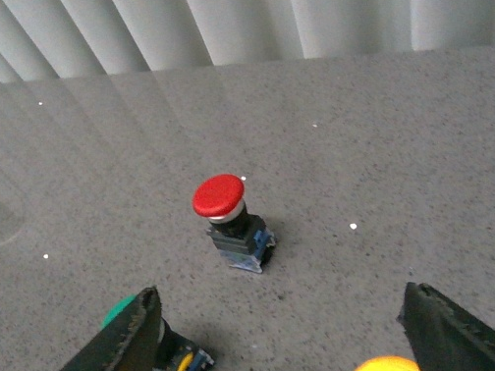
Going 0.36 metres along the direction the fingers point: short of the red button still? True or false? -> false
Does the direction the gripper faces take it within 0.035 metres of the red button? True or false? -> false
